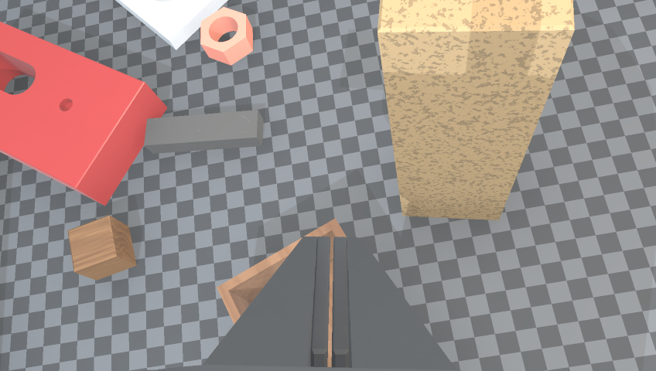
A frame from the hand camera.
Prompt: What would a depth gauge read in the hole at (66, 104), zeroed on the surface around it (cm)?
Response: 0.4

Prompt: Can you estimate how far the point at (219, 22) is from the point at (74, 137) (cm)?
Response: 9.9

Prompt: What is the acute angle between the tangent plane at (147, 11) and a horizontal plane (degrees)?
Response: 0

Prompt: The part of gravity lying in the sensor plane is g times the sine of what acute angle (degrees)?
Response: 22

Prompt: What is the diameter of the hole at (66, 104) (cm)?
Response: 0.7

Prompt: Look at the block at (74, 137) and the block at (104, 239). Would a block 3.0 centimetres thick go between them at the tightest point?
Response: No

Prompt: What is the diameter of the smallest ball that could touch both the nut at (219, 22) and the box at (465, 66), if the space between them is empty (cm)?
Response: 10.3

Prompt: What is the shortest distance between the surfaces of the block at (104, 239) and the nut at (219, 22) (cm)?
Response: 10.3

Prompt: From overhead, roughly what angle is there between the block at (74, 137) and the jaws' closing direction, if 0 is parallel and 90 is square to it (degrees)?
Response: 26

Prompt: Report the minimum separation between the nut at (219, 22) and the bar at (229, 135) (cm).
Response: 3.5

